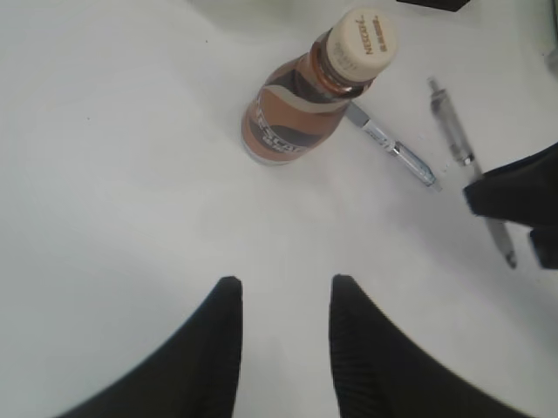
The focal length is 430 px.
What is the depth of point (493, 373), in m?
0.392
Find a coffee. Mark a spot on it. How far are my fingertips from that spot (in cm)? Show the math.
Where the fingertips would meet: at (287, 307), depth ~ 12.0 cm
Coffee: at (306, 104), depth ~ 25.0 cm
Forward = object depth - fingertip depth = 25.0 - 12.0 = 13.0 cm
Right of the fingertips ~ 1.4 cm
Down from the fingertips ~ -8.4 cm
Total distance = sqrt(forward**2 + right**2 + down**2) = sqrt(13.0**2 + 1.4**2 + (-8.4)**2) = 15.5 cm
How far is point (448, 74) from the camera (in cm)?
42.9
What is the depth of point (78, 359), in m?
0.289
